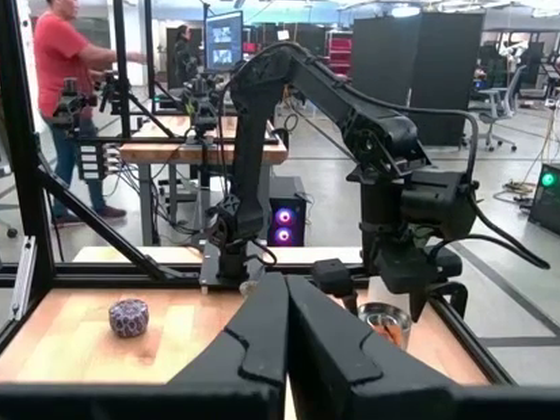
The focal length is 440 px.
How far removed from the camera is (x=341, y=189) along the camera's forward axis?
4.13 m

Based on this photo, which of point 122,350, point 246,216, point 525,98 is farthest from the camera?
point 525,98

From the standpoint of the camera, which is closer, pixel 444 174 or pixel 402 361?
pixel 402 361

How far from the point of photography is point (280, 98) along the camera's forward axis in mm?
695

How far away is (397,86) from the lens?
206.06 inches

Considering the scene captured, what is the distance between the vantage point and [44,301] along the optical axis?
75.8 centimetres

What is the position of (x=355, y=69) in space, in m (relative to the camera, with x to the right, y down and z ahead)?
(0.930, -1.741, 5.593)

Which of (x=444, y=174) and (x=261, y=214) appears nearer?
(x=444, y=174)

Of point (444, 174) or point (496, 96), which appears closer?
point (444, 174)

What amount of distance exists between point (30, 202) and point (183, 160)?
1262 mm

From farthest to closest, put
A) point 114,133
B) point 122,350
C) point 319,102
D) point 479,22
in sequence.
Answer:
point 479,22
point 114,133
point 122,350
point 319,102

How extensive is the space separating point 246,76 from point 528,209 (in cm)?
399.9

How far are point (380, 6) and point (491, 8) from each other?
129.1cm

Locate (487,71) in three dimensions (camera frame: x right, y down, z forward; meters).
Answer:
(2.571, -1.729, 5.714)

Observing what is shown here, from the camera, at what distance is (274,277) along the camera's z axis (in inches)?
4.06

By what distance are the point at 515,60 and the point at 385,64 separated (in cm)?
163.8

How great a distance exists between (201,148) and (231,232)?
1283 mm

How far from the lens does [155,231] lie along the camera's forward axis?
2.19 meters

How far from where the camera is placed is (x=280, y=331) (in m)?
0.07

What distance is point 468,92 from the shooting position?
17.431 ft

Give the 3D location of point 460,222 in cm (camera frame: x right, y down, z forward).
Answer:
(19.9, 1.5, 50.4)

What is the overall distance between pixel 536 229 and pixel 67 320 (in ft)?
12.18

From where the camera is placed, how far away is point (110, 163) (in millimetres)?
2090
